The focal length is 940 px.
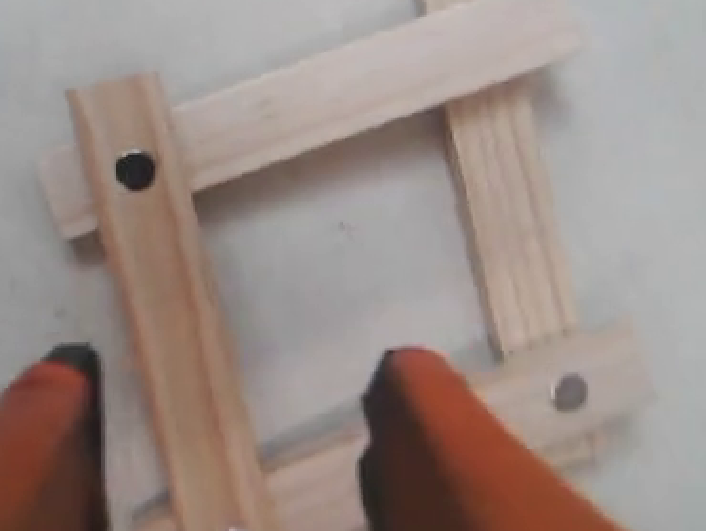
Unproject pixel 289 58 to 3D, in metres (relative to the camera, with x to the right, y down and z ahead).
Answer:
(-0.013, -0.041, 0.185)

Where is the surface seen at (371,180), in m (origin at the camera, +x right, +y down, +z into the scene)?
(0.004, -0.017, 0.194)

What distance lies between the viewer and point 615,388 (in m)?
0.21

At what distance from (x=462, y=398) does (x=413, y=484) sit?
0.42 inches

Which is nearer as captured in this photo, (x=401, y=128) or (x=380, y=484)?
(x=380, y=484)

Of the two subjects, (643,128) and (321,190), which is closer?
(321,190)

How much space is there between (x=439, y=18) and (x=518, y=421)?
84 mm

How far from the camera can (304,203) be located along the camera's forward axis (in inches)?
7.50

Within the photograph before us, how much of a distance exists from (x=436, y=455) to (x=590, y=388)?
119mm

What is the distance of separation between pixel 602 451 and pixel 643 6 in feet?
0.32

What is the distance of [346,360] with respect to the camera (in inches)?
7.80

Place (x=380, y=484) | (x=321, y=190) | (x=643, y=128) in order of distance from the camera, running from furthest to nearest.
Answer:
(x=643, y=128)
(x=321, y=190)
(x=380, y=484)

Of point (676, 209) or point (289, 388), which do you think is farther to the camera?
point (676, 209)

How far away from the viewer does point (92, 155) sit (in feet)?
0.53

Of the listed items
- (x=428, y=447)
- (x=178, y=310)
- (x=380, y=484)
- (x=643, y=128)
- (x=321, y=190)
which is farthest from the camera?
(x=643, y=128)

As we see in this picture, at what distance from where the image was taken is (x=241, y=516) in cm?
17.7

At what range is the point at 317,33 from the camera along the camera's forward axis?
0.19 m

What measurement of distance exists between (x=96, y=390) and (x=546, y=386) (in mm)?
122

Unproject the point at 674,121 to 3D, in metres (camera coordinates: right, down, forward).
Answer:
(0.070, -0.032, 0.215)

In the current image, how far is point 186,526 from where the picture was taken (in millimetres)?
175

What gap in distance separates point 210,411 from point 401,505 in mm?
71

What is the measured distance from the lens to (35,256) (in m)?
0.18

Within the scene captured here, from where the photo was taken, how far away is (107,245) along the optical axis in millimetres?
163
